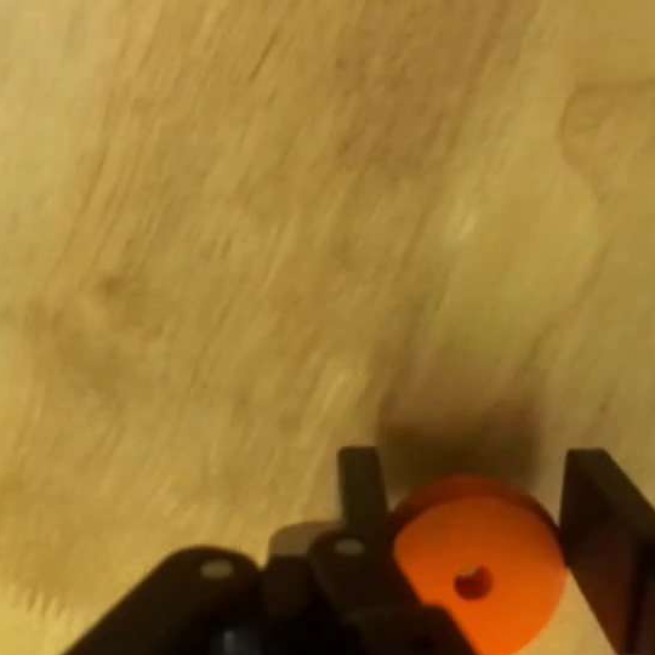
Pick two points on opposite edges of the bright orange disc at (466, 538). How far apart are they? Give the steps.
True size: about 3.4 cm
Endpoints: (419, 492), (549, 620)
Size in the image = sqrt((549 - 419)^2 + (620 - 492)^2) = 182 px
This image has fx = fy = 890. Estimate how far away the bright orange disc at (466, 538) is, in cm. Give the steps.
Depth = focal length * true size / size in the image = 890 * 3.4 / 182 = 16.6 cm
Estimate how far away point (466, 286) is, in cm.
17.1
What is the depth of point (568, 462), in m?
0.16
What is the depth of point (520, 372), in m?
0.18
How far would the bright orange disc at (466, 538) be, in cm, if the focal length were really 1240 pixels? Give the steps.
Depth = focal length * true size / size in the image = 1240 * 3.4 / 182 = 23.2 cm
